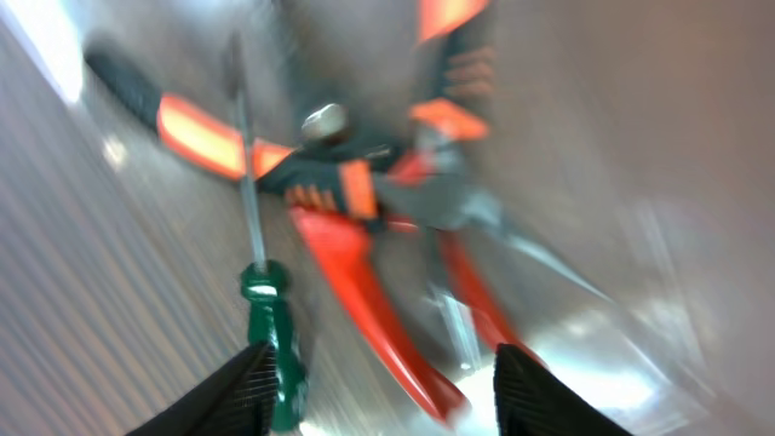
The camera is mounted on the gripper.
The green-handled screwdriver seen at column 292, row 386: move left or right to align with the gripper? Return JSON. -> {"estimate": "right"}
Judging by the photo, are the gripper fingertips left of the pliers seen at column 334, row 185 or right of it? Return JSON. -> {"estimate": "right"}
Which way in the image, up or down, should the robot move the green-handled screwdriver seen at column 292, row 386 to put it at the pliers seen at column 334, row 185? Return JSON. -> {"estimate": "up"}
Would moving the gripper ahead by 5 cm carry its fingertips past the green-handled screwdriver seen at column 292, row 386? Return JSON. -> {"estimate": true}
